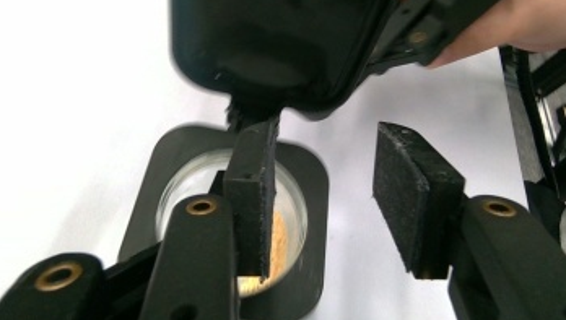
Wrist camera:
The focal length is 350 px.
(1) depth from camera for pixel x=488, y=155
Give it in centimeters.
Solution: 28.3cm
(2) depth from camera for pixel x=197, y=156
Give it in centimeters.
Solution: 14.5cm
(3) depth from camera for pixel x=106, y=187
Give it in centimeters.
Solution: 21.3cm
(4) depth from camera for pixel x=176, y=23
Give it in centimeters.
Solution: 12.3cm
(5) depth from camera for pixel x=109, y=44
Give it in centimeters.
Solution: 25.6cm
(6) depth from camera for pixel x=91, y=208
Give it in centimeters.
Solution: 20.6cm
